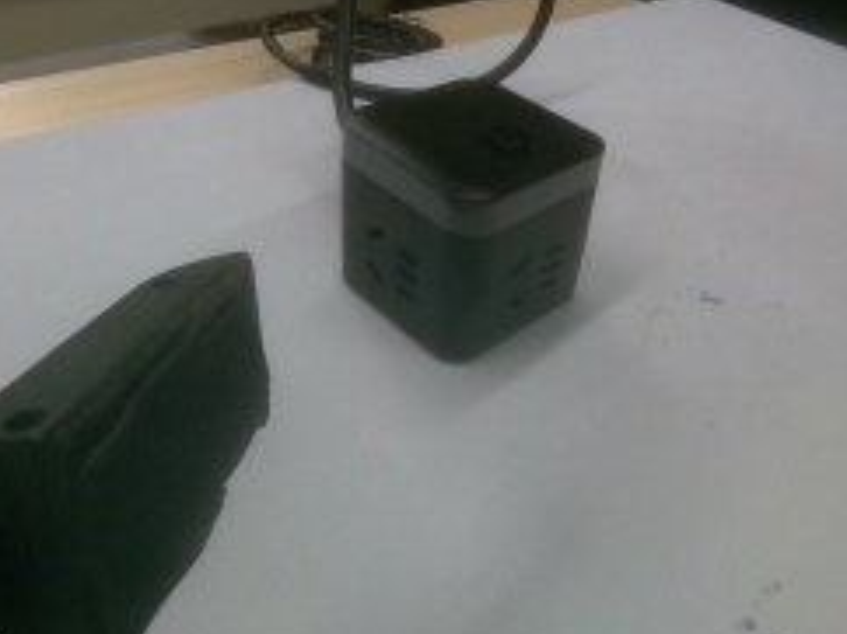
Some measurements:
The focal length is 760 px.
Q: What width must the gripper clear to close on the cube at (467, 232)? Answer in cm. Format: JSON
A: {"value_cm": 7.3}
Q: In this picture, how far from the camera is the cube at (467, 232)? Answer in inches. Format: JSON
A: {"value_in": 7.7}
